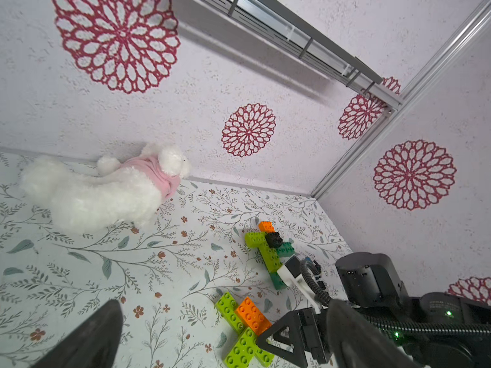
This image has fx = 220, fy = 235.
To line the gripper up with the orange lego brick seen at <248, 311> along the image's horizontal axis, should it move left or right?
Right
If the lime green brick seen at <226, 305> had to go to where the orange lego brick seen at <248, 311> is, what would the move be in the camera's left/right, up/down and forward/back directions? (in centimetres) Round it.
4 cm to the right, 1 cm down, 1 cm back
